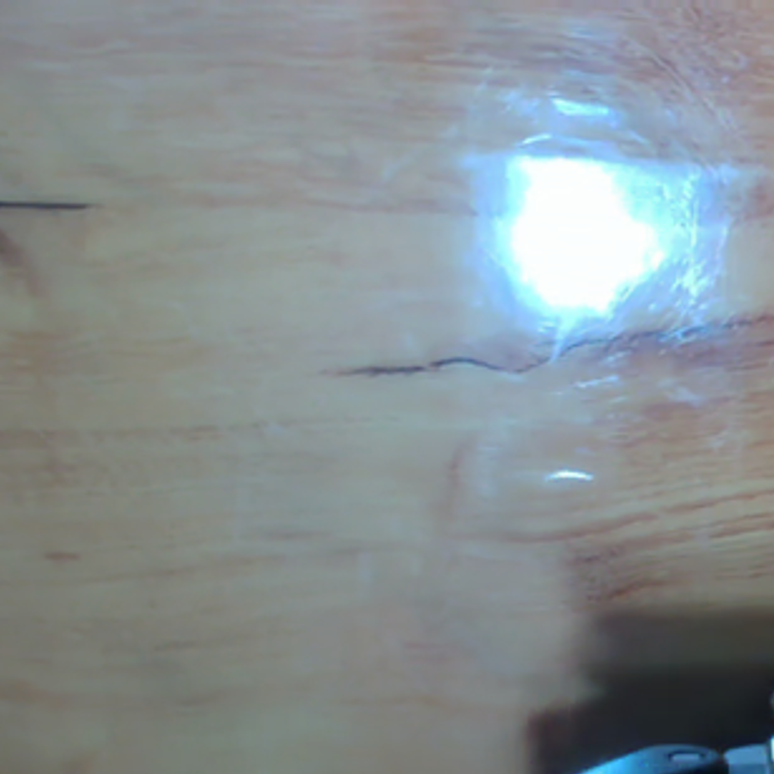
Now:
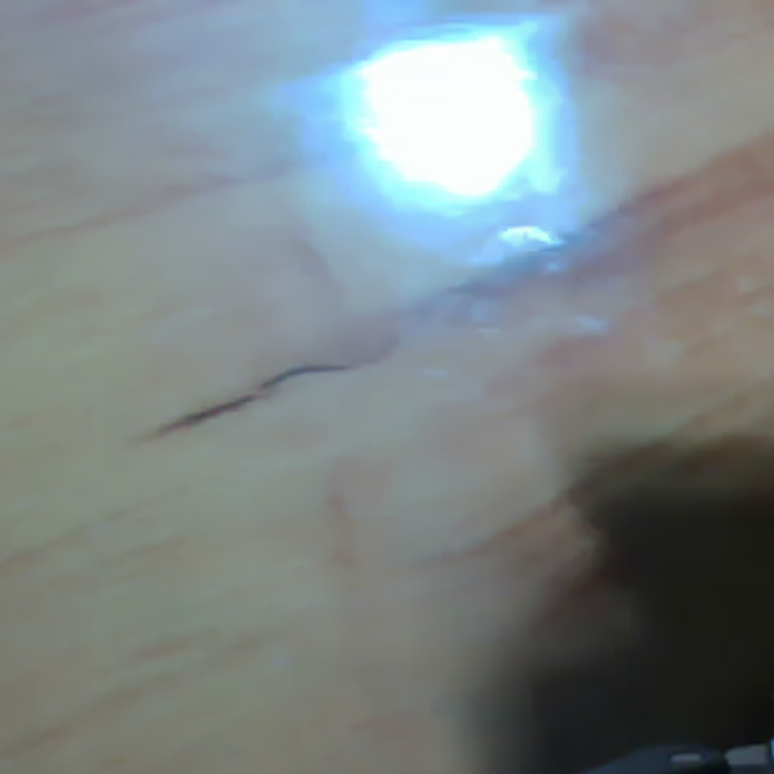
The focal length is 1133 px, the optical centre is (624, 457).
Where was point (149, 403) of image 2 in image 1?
[347, 347]
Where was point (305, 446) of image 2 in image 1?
[447, 416]
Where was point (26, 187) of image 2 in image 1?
[320, 165]
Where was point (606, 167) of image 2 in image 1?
[739, 286]
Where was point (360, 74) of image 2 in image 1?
[584, 164]
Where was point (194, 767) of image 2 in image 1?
[274, 634]
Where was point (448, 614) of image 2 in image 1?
[507, 581]
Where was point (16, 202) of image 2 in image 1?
[309, 173]
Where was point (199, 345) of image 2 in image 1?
[399, 317]
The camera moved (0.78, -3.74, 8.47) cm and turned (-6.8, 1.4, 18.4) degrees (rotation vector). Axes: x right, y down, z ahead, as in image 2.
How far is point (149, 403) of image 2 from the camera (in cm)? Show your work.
Match in image 1: (347, 347)
Lens distortion: small
Without the rotation = (347, 347) rotated by (6.8, -1.4, -18.4) degrees = (271, 311)
Disparity in x = 271 − 149 = 122 px
Pixels from centre = 271 − 624 = -353 px
Depth = (focal length × move right − pixels from centre × move ahead) ÷ disparity = (1133 × 0.78 − (-353) × 8.47) ÷ 122 = (883.74 − (-2989.91)) ÷ 122 = 3873.65 ÷ 122 = 31.8 cm
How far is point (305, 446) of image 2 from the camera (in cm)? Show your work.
Match in image 1: (447, 416)
Lens distortion: small
Without the rotation = (447, 416) rotated by (6.8, -1.4, -18.4) degrees = (392, 346)
Disparity in y = 346 − 446 = -100 px
Pixels from centre = 346 − 457 = -111 px
Depth = (focal length × move down − pixels from centre × move ahead) ÷ disparity = (1133 × (-3.74) − (-111) × 8.47) ÷ (-100) = (-4237.42 − (-940.17)) ÷ (-100) = -3297.25 ÷ (-100) = 33.0 cm
